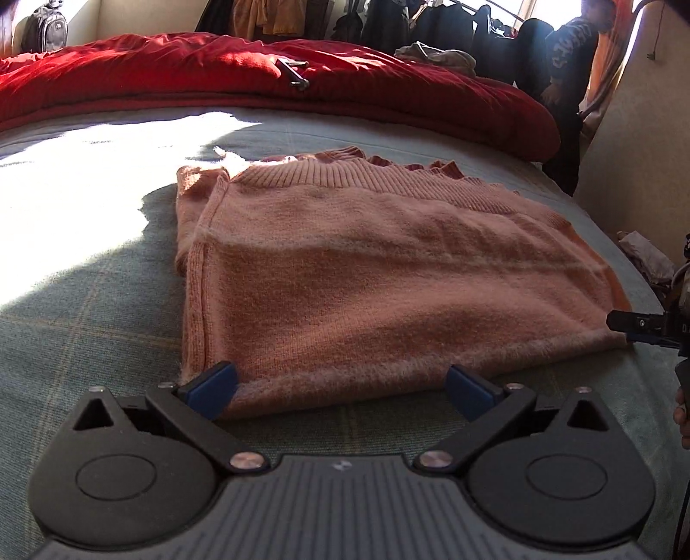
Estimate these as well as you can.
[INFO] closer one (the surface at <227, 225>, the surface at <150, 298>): the surface at <150, 298>
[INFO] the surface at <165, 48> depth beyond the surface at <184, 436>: 37.5 cm
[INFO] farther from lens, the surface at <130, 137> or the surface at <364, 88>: the surface at <364, 88>
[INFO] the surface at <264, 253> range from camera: 18.7 cm
